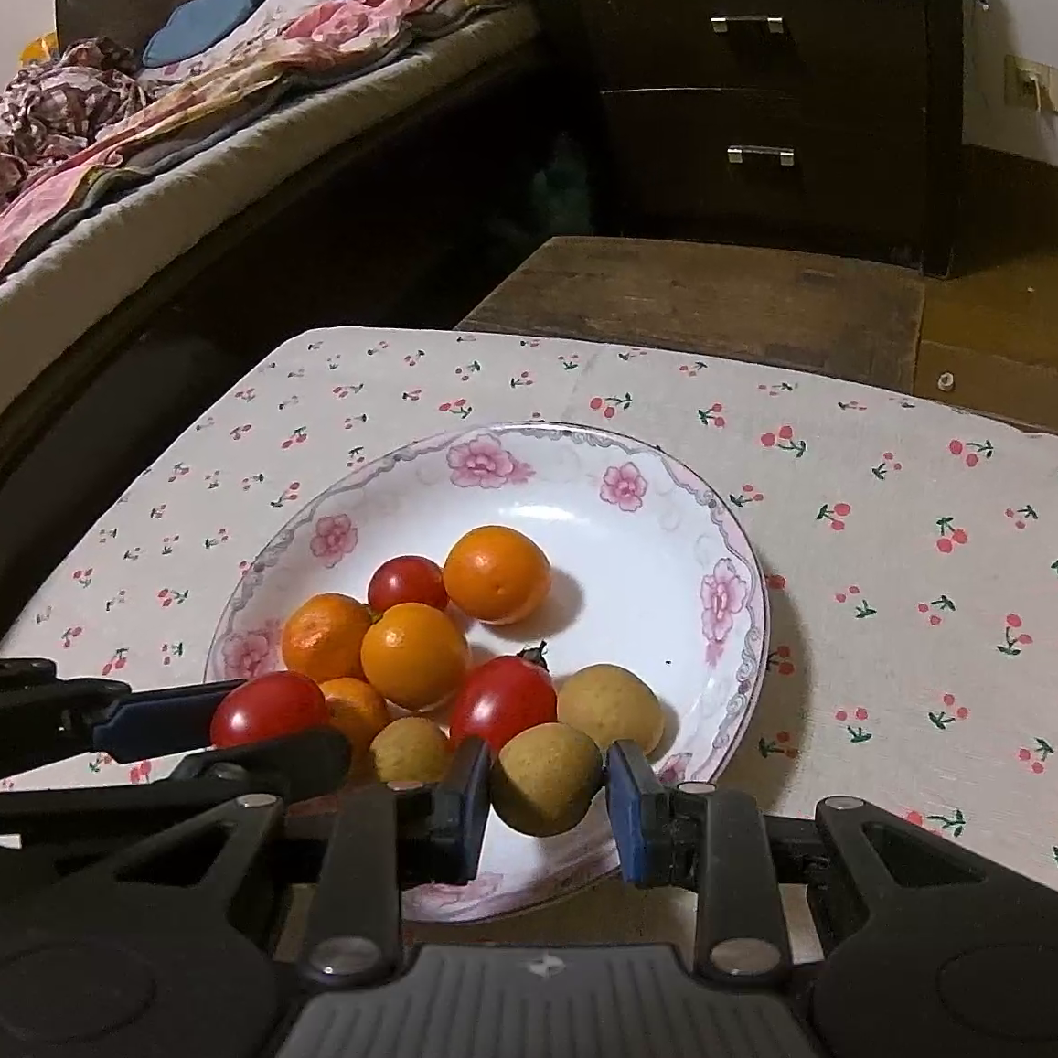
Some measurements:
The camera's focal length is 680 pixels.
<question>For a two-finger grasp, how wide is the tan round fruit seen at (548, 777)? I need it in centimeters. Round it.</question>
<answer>About 2 cm across.</answer>
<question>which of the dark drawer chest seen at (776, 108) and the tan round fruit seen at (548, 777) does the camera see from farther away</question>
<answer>The dark drawer chest, by depth.</answer>
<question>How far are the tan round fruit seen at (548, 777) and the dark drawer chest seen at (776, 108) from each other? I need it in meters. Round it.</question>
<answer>0.94 m or so.</answer>
